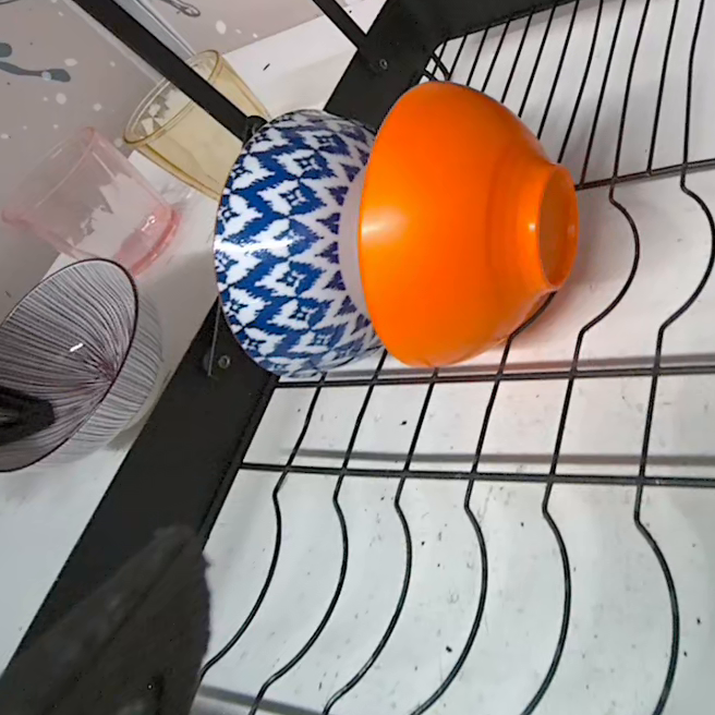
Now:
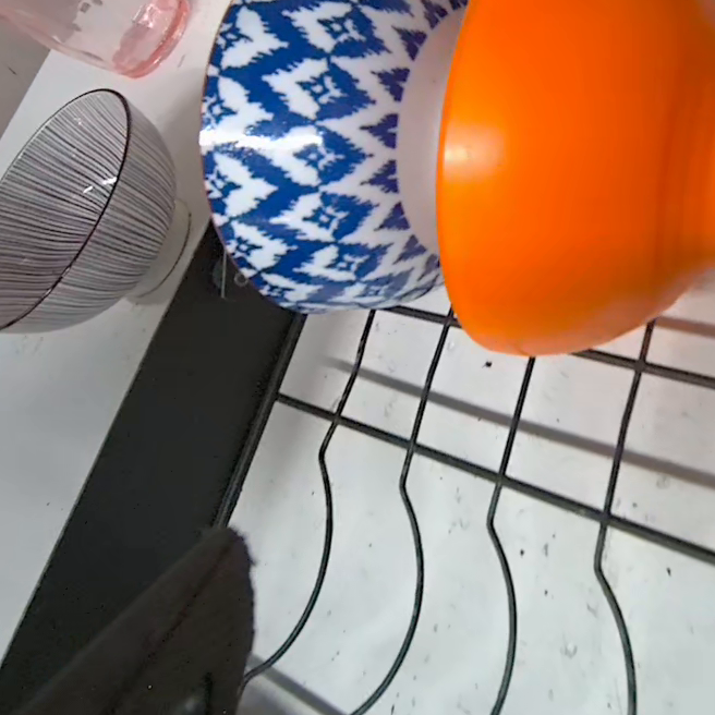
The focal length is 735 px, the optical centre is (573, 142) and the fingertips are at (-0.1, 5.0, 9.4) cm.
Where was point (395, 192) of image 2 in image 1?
[336, 263]
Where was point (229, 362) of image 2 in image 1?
[207, 431]
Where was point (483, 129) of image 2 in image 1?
[385, 210]
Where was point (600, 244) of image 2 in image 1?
[456, 273]
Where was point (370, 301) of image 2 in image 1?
[317, 353]
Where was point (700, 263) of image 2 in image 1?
[521, 286]
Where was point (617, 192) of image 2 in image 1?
[461, 230]
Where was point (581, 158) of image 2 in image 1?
[440, 211]
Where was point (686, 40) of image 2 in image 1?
[503, 148]
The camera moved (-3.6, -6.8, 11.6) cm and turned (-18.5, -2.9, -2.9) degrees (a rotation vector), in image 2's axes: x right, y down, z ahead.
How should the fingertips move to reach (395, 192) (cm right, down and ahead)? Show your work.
Same point in image 1: (336, 263)
Lens distortion: small
With the camera's turn undone = (336, 263) rotated by (18.5, 2.9, 2.9) degrees = (377, 12)
Disparity in y = 12 - 192 = -180 px
Pixels from centre = 12 - 142 = -130 px
Depth = (focal length × move down - pixels from centre × move ahead) / disparity = (735 × (-6.8) - (-130) × 11.6) / (-180) = (-4998 - (-1508)) / (-180) = -3490 / (-180) = 19.4 cm
Right of the camera = (x - centre x) × depth / focal length = (395 - 573) × 19.4 / 735 = -4.7 cm
Down from the camera = (y - centre y) × depth / focal length = (192 - 142) × 19.4 / 735 = 1.3 cm
From the fingertips = (right, down, depth) - fingertips = (-4.7, 1.3, 19.4) - (-0.1, 5.0, 9.4) = (-4.6, -3.7, 10.0) cm
Between the fingers? no
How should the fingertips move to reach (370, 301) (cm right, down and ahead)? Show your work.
Same point in image 1: (317, 353)
Lens distortion: small
With the camera's turn undone = (317, 353) rotated by (18.5, 2.9, 2.9) degrees = (362, 97)
Disparity in y = 97 - 301 = -204 px
Pixels from centre = 97 - 142 = -45 px
Depth = (focal length × move down - pixels from centre × move ahead) / disparity = (735 × (-6.8) - (-45) × 11.6) / (-204) = (-4998 - (-522)) / (-204) = -4476 / (-204) = 21.9 cm
Right of the camera ≈ -6.1 cm
Down from the camera ≈ 4.5 cm
From the fingertips = (right, down, depth) - fingertips = (-6.1, 4.5, 21.9) - (-0.1, 5.0, 9.4) = (-6.0, -0.5, 12.5) cm
Between the fingers? no
